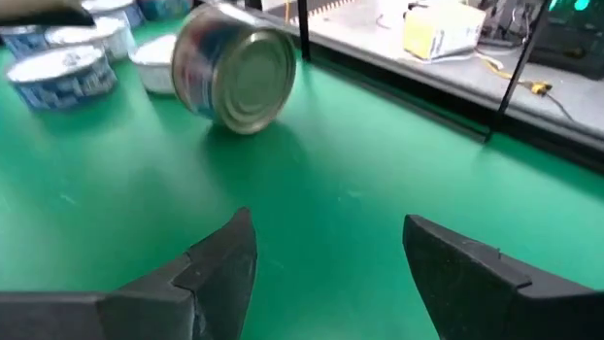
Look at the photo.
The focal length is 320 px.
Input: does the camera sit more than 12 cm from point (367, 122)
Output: yes
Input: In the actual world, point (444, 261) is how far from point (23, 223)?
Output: Roughly 24.1 cm.
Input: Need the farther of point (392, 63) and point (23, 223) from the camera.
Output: Farther: point (392, 63)
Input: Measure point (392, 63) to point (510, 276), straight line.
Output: About 26.2 cm.
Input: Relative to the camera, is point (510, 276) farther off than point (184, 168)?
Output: no
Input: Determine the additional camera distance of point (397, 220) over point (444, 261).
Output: Roughly 10.2 cm.
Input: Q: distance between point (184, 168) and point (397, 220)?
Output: They're about 15.0 cm apart.
